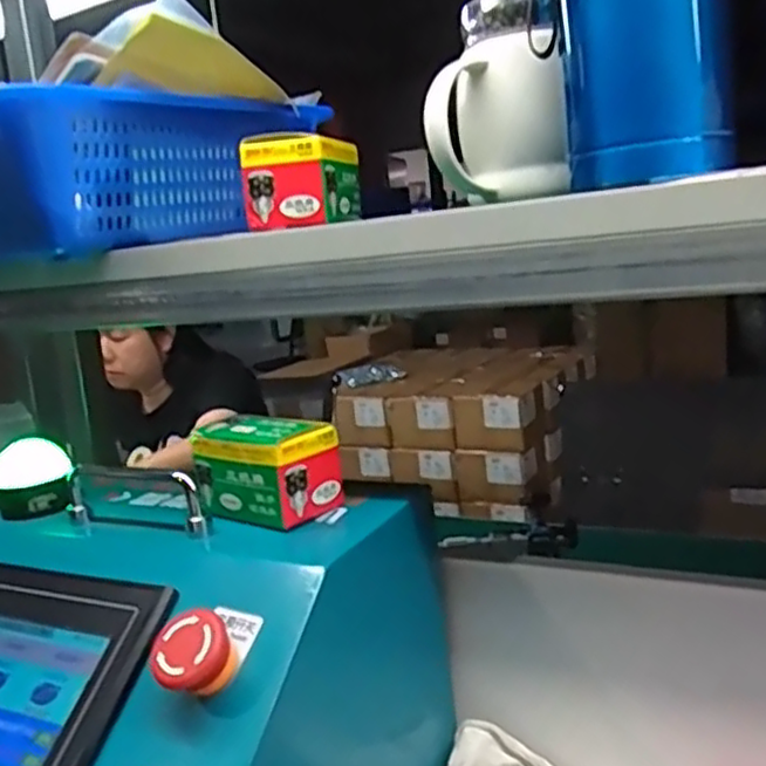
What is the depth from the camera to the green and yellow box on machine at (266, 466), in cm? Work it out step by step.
Opposite edges: (195, 473), (342, 473)
Real span across the view ≈ 9.0 cm
Span in pixels = 342 − 195 = 147 px
Focal length ≈ 790 px
Distance = focal length × real span / span in pixels = 790 × 9.0 / 147 = 48.4 cm
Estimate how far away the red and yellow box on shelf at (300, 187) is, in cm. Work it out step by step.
Opposite edges: (241, 181), (359, 181)
Real span across the view ≈ 7.4 cm
Span in pixels = 359 − 241 = 118 px
Distance = focal length × real span / span in pixels = 790 × 7.4 / 118 = 49.5 cm
